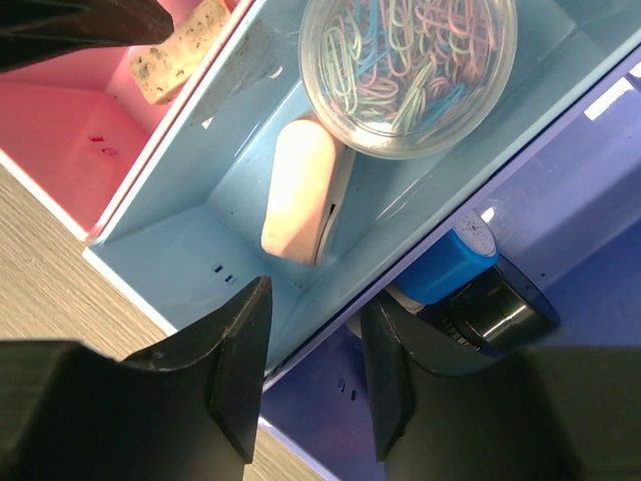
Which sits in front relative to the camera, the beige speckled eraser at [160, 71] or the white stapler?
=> The white stapler
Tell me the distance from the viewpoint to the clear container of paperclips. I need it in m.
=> Around 0.120 m
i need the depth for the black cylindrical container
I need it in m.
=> Around 0.140 m
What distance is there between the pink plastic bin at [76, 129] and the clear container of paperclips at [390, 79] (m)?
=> Around 0.125 m
